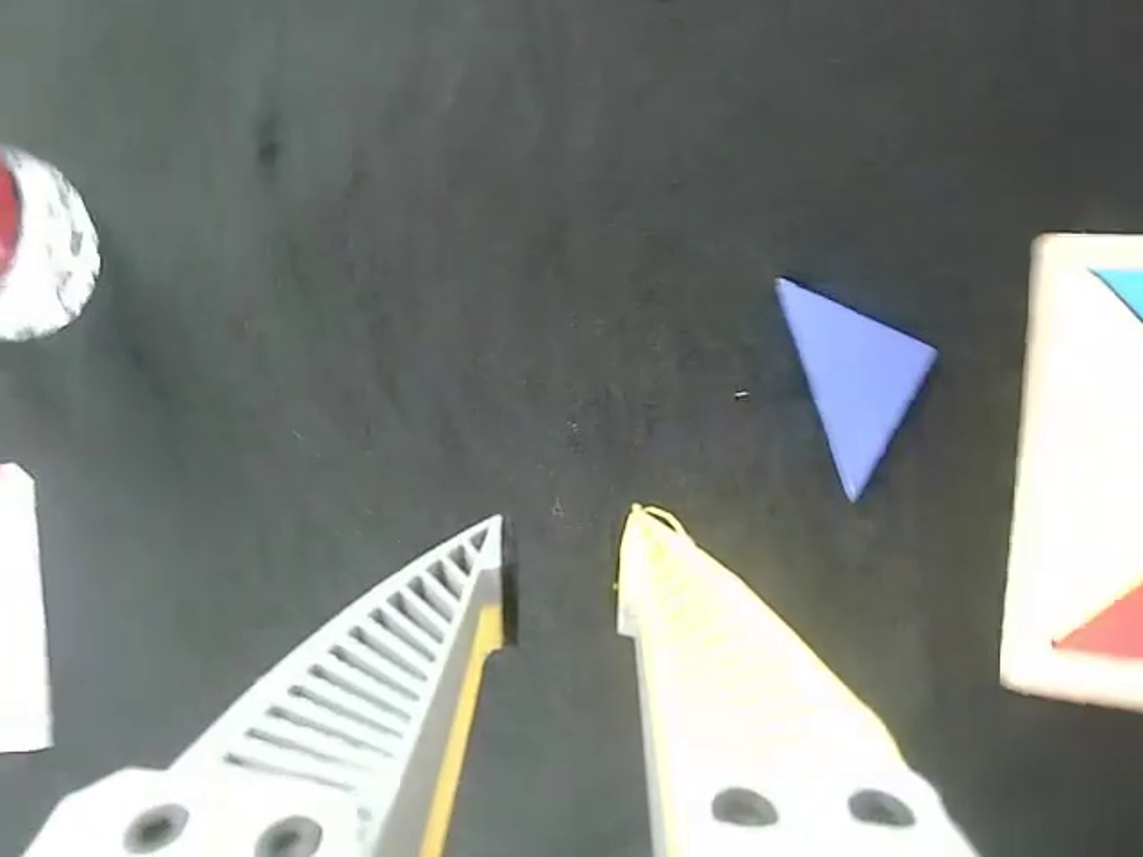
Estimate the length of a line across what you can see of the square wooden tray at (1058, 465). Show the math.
Actual size ≈ 12.7 cm
Opposite edges: (1071, 234), (1071, 700)
Size in the image = 700 − 234 = 466 px
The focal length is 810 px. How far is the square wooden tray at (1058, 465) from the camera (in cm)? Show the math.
Depth = focal length × actual size ÷ size in the image = 810 × 12.7 ÷ 466 = 22.1 cm
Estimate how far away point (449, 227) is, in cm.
26.4
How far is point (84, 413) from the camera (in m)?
0.290
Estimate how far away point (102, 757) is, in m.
0.281
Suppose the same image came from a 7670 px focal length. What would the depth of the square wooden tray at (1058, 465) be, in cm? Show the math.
Depth = focal length × actual size ÷ size in the image = 7670 × 12.7 ÷ 466 = 209.0 cm
